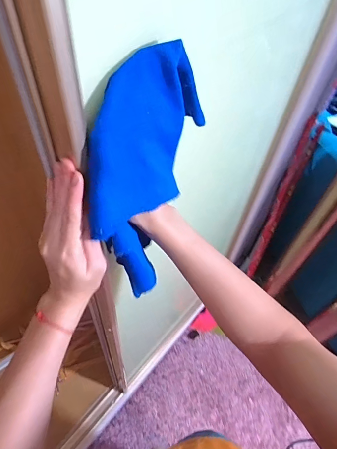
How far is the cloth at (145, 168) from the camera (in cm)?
32.3
